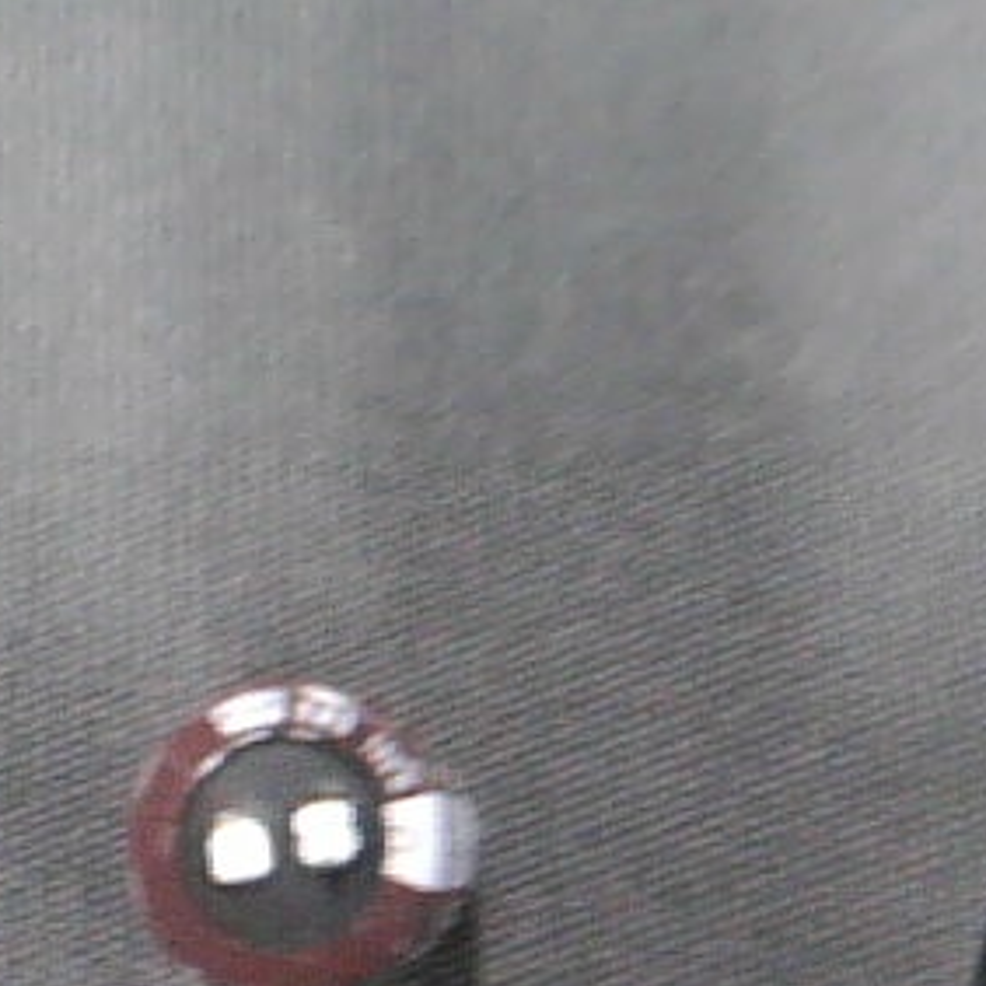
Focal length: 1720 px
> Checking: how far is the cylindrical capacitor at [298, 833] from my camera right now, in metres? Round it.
0.16m
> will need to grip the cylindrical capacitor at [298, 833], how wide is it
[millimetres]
31mm
